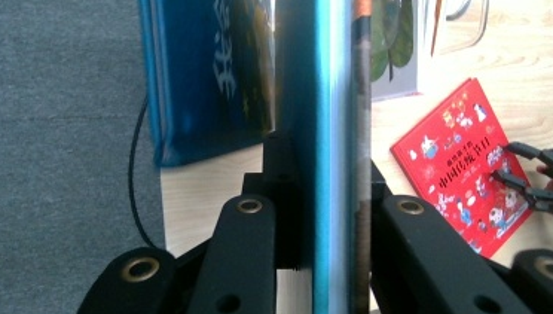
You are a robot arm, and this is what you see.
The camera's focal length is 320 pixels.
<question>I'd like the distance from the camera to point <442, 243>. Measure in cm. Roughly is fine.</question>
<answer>Approximately 6 cm.</answer>
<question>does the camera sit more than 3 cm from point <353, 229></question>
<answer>yes</answer>
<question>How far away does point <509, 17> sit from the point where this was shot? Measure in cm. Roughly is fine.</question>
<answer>It's 49 cm away.</answer>
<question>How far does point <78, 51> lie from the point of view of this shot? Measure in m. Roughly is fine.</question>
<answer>Estimated at 0.88 m.</answer>
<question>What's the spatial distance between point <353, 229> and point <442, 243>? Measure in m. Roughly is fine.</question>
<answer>Close to 0.02 m.</answer>
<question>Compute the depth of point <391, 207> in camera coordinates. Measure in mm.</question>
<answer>Its depth is about 75 mm.</answer>
